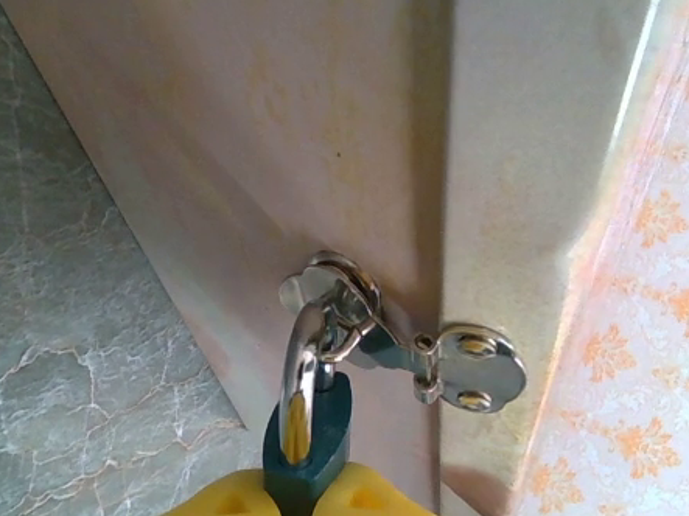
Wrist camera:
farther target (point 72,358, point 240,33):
point 72,358
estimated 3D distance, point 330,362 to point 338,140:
3.5 cm
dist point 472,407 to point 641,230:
61.9 cm
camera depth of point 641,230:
64.3 cm
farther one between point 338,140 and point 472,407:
point 472,407
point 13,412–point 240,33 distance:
8.7 cm
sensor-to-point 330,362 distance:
8.9 cm
